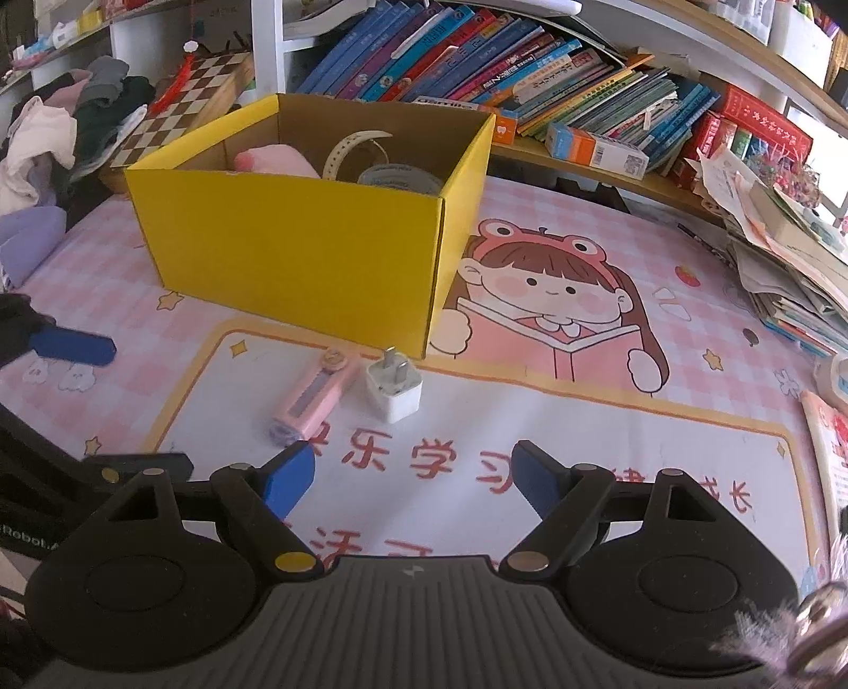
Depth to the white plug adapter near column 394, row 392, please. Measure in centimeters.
21.4 centimeters from the camera.
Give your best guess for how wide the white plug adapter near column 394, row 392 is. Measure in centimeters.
I'd estimate 3.1 centimeters.
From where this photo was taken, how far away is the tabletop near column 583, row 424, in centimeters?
I'd say 23.7 centimeters.
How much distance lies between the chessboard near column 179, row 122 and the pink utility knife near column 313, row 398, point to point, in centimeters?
About 46.7 centimeters apart.
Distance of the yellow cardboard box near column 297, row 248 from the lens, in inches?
The yellow cardboard box near column 297, row 248 sits about 8.7 inches away.
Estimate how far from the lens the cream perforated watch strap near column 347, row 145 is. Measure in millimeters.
324 millimeters.
